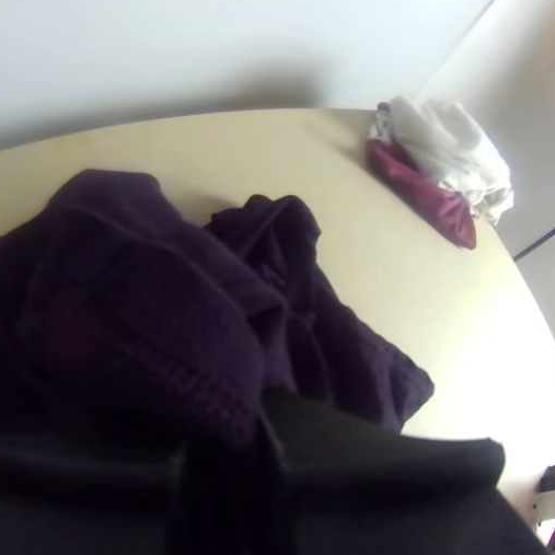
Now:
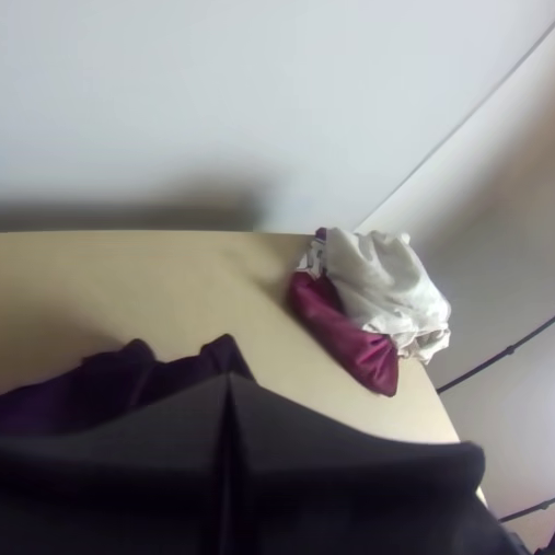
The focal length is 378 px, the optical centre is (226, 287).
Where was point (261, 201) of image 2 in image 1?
[317, 85]
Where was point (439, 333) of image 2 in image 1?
[504, 191]
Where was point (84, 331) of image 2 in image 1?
[200, 196]
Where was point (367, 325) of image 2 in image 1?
[441, 182]
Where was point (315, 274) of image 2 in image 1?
[386, 141]
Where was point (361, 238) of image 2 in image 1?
[421, 105]
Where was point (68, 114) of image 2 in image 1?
[134, 19]
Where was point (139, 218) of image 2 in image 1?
[208, 112]
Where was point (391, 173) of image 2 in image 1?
[432, 52]
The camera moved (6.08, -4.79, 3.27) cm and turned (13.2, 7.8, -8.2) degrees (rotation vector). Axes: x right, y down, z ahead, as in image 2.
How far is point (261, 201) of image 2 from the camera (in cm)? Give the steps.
Match in image 1: (317, 85)
Lens distortion: too large to triangulate
Depth by eye ≈ 70.9 cm
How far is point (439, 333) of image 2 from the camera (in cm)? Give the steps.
Match in image 1: (504, 191)
Lens distortion: too large to triangulate
Depth by eye ≈ 53.0 cm
